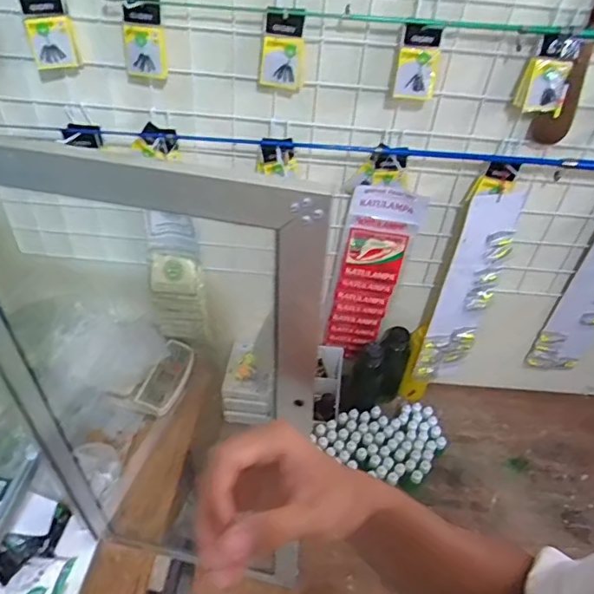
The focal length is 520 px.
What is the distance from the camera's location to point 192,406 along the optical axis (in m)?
0.972

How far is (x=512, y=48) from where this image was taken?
0.646 meters

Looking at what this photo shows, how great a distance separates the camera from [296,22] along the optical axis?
25.49 inches

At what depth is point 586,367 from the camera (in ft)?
3.430

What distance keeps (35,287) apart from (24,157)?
2.323 feet

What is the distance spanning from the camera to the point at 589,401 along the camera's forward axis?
3.634 ft

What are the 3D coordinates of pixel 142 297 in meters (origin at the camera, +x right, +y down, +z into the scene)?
(-0.288, 0.002, 0.963)

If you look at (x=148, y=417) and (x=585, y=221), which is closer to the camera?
(x=585, y=221)

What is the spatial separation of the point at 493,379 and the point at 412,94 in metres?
0.655

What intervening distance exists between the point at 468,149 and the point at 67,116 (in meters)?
0.587

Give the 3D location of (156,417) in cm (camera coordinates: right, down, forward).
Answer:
(-24.9, 21.3, 91.3)

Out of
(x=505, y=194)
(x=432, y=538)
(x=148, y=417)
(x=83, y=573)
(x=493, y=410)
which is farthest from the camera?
(x=493, y=410)

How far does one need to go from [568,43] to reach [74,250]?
80.4 centimetres

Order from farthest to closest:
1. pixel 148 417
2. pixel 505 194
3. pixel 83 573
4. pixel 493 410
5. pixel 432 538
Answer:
pixel 493 410, pixel 148 417, pixel 505 194, pixel 83 573, pixel 432 538

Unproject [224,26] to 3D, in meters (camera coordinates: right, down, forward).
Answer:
(-0.093, -0.344, 0.658)

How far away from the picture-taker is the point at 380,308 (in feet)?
3.114

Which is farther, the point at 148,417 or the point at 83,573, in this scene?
the point at 148,417

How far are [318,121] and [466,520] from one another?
28.44 inches

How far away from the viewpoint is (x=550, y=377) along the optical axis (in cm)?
107.8

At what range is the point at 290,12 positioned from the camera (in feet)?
2.110

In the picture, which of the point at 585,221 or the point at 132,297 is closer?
the point at 585,221

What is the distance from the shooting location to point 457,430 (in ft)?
3.402

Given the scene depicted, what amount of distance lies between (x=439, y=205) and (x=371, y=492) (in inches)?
21.68
